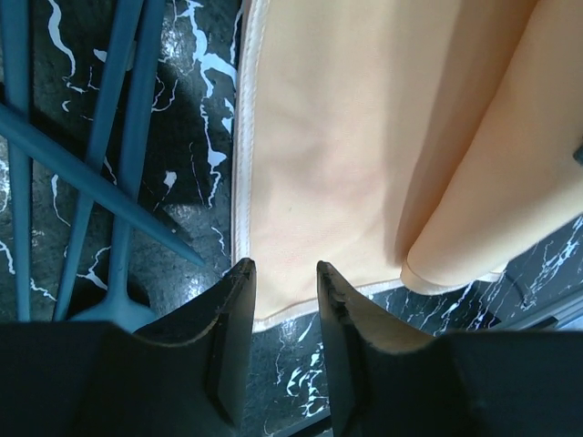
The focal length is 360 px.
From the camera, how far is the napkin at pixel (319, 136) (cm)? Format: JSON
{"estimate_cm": 17.1}

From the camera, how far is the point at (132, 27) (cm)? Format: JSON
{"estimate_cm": 11.2}

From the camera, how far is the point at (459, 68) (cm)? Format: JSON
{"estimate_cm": 18.9}

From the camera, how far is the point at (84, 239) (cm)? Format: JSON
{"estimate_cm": 14.1}

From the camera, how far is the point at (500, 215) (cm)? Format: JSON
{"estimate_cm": 18.7}

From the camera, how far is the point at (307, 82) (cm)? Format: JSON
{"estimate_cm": 15.4}

